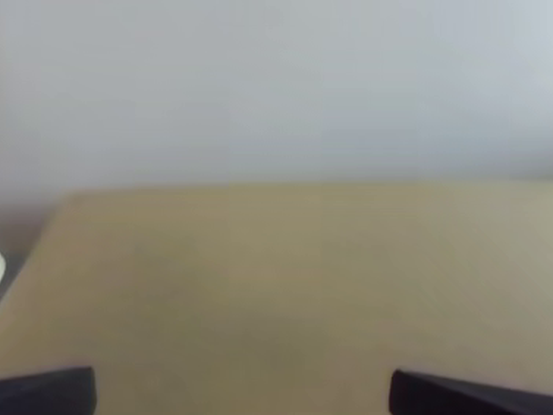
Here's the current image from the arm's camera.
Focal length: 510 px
Depth-wise, of the surface at <99, 272> and the surface at <364, 88>, the nearer is the surface at <99, 272>.
The surface at <387, 43> appears at a camera distance of 64.5 centimetres.
Taking depth into account, the surface at <393, 274> and the surface at <343, 192> are 16.5 centimetres apart.
When the surface at <490, 301> and the surface at <430, 66> are compared by camera distance, the farther is the surface at <430, 66>.
